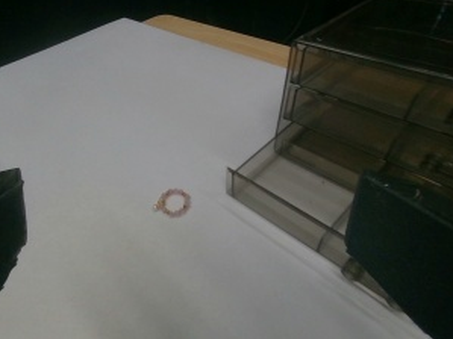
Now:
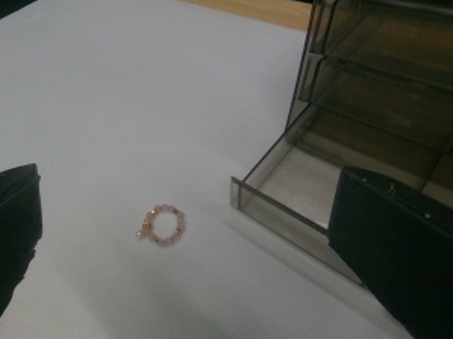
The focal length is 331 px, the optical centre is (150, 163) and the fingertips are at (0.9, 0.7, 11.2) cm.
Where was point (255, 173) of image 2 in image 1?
[246, 167]
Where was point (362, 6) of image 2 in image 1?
[330, 54]
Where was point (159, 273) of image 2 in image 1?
[168, 235]
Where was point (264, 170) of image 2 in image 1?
[254, 170]
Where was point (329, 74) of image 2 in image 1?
[309, 101]
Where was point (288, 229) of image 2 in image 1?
[274, 214]
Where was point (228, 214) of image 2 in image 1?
[224, 199]
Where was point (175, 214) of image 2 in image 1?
[183, 196]
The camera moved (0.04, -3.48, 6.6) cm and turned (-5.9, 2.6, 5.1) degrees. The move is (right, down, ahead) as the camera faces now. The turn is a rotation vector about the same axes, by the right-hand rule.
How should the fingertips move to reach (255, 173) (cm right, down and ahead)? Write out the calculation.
Match in image 1: (246, 167)
Lens distortion: small
Without the rotation = (246, 167) rotated by (5.9, -2.6, -5.1) degrees = (229, 125)
Parallax in y = 125 − 173 = -48 px
Pixels from centre = 125 − 163 = -38 px
Depth = (focal length × move down − pixels from centre × move ahead) / parallax = (331 × (-3.48) − (-38) × 6.6) / (-48) = (-1151.88 − (-250.8)) / (-48) = -901.08 / (-48) = 18.8 cm
Right of the camera = (x − centre x) × depth / focal length = (255 − 150) × 18.8 / 331 = 6.0 cm
Down from the camera = (y − centre y) × depth / focal length = (173 − 163) × 18.8 / 331 = 0.6 cm
Offset = (right, down, depth) − fingertips = (6.0, 0.6, 18.8) − (0.9, 0.7, 11.2) = (5.1, -0.1, 7.6) cm
Would closing now pinch that exact spot? no
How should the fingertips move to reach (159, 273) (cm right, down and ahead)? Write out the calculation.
Match in image 1: (168, 235)
Lens distortion: small
Without the rotation = (168, 235) rotated by (5.9, -2.6, -5.1) degrees = (158, 199)
Parallax in y = 199 − 273 = -74 px
Pixels from centre = 199 − 163 = 36 px
Depth = (focal length × move down − pixels from centre × move ahead) / parallax = (331 × (-3.48) − 36 × 6.6) / (-74) = (-1151.88 − 237.6) / (-74) = -1389.48 / (-74) = 18.8 cm
Right of the camera = (x − centre x) × depth / focal length = (159 − 150) × 18.8 / 331 = 0.5 cm
Down from the camera = (y − centre y) × depth / focal length = (273 − 163) × 18.8 / 331 = 6.2 cm
Offset = (right, down, depth) − fingertips = (0.5, 6.2, 18.8) − (0.9, 0.7, 11.2) = (-0.4, 5.5, 7.6) cm
Would closing now pinch that exact spot? no
